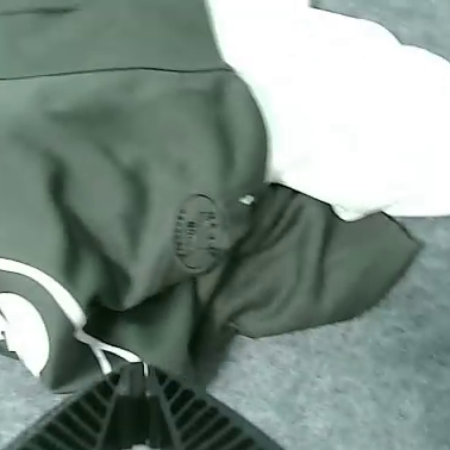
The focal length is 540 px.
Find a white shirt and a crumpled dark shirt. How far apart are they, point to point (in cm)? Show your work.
White shirt: pixel (367, 107), depth ≈ 24.3 cm
Crumpled dark shirt: pixel (83, 179), depth ≈ 22.6 cm
Difference in the image plane ≈ 13.0 cm
Depth difference = 24.3 − 22.6 = 1.7 cm
Distance = √(difference in the image plane² + depth difference²) = √(13.0² + 1.7²) = 13.1 cm
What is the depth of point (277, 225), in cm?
25.7
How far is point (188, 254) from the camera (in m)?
0.23
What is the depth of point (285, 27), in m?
0.25
